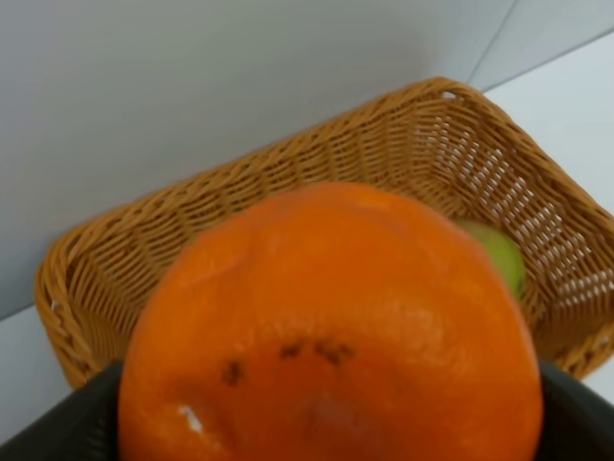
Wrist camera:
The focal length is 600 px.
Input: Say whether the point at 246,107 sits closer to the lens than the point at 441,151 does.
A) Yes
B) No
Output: A)
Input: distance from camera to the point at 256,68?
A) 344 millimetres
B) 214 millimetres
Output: A)
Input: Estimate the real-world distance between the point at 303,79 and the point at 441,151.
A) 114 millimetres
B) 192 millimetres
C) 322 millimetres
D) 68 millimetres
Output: A)
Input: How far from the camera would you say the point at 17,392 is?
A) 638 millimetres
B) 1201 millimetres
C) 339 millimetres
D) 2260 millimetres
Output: C)
